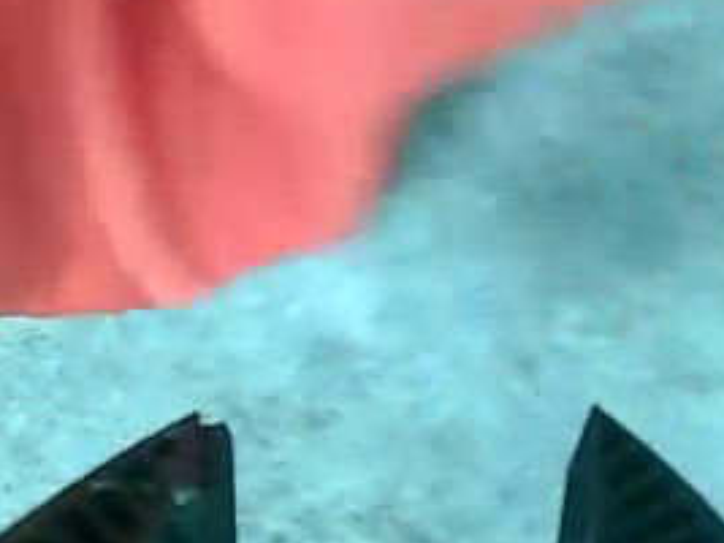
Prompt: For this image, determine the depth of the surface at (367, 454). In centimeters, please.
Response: Looks like 18.4 centimetres.

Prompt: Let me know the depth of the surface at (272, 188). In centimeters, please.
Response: Looks like 14.9 centimetres.

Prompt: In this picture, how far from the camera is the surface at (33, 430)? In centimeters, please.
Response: I'd estimate 18.6 centimetres.

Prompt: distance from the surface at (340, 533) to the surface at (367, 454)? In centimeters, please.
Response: Just about 2.0 centimetres.

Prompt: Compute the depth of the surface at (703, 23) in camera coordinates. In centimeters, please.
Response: It's 13.3 centimetres away.

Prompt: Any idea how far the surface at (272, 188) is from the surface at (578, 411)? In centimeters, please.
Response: Approximately 5.6 centimetres.

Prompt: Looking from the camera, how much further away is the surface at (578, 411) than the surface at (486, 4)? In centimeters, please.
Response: Around 4.1 centimetres deeper.

